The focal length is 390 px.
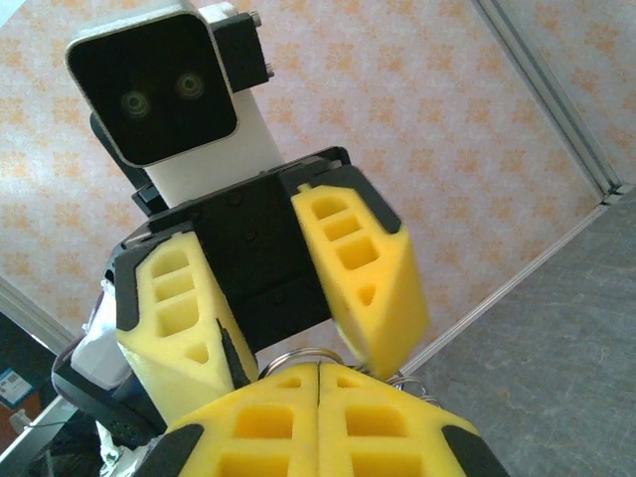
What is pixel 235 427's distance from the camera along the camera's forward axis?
0.221 ft

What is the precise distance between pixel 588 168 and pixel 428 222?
0.332 m

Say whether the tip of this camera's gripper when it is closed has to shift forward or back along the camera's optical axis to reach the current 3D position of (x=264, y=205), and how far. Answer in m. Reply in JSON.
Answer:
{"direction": "forward", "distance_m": 0.054}

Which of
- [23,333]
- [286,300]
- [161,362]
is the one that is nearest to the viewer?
[161,362]

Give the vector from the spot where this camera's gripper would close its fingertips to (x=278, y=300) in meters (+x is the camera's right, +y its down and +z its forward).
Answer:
(-0.018, -0.008, 0.066)

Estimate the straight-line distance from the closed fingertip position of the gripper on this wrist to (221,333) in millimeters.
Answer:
27

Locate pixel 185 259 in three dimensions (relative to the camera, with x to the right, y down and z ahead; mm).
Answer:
(-42, 8, 119)

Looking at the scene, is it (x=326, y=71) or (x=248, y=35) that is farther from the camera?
(x=326, y=71)

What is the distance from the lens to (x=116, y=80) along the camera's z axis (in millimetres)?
114

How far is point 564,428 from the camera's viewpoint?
1.553 ft

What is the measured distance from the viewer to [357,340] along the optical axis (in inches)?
3.86

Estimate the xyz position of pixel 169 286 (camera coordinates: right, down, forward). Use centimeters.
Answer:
(-4.3, 1.5, 10.9)

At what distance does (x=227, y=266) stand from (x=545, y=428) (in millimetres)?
521

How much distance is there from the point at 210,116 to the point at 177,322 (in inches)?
2.71

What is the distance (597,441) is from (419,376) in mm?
315

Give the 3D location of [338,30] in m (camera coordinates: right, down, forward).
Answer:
(0.029, -0.361, 0.681)

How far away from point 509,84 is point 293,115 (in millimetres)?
410

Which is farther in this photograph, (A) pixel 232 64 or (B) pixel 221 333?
(A) pixel 232 64

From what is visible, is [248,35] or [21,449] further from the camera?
[21,449]

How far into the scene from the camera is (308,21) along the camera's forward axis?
673 mm

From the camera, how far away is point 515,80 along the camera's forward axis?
725 millimetres

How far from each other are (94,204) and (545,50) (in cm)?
85.5

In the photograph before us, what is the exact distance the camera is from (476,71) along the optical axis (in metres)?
0.716

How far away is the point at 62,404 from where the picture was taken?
91.6 centimetres

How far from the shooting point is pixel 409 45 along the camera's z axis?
69.6cm

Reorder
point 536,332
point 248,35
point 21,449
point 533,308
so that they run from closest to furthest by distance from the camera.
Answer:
point 248,35 < point 536,332 < point 533,308 < point 21,449

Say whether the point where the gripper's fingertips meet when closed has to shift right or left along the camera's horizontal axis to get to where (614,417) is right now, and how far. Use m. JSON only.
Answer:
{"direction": "right", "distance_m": 0.338}
